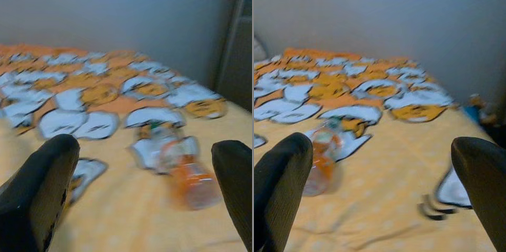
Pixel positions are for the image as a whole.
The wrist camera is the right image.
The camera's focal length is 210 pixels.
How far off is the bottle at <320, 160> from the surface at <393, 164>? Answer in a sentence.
A string stretched from the surface at <393, 164> to the bottle at <320, 160> would measure 11.7 cm.

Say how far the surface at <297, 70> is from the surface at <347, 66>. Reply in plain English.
Straight-line distance, the surface at <297, 70> to the surface at <347, 66>: 22.2 cm.

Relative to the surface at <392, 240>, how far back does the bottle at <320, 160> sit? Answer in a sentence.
The front-to-back separation from the surface at <392, 240> back to the bottle at <320, 160> is 4.3 cm.

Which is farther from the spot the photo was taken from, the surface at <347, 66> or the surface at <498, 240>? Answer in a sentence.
When the surface at <347, 66> and the surface at <498, 240> are compared by camera distance, the farther is the surface at <347, 66>.

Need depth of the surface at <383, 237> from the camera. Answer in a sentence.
The surface at <383, 237> is at a depth of 23.8 cm.

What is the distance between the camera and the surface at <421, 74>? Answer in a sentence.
The estimated depth of the surface at <421, 74> from the camera is 88.0 cm.

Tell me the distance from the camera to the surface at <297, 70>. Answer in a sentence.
From where the picture was taken, the surface at <297, 70> is about 90.5 cm away.

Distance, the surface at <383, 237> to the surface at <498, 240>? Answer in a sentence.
The surface at <383, 237> and the surface at <498, 240> are 18.6 cm apart.

